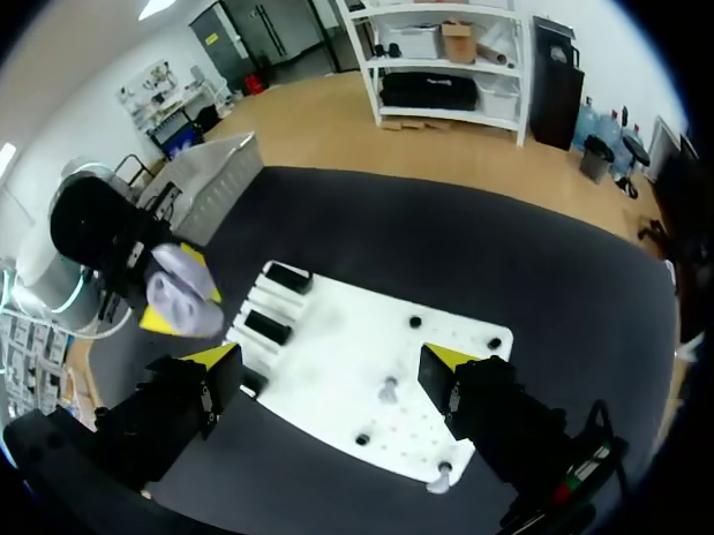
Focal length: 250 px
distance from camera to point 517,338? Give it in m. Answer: 0.195 m
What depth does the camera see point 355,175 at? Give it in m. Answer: 0.361 m
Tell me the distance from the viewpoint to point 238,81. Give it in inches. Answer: 120.3 in
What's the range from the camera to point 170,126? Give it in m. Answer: 2.445 m
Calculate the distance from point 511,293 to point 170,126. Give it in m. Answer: 4.335 m
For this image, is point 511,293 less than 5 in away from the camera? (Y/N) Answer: N
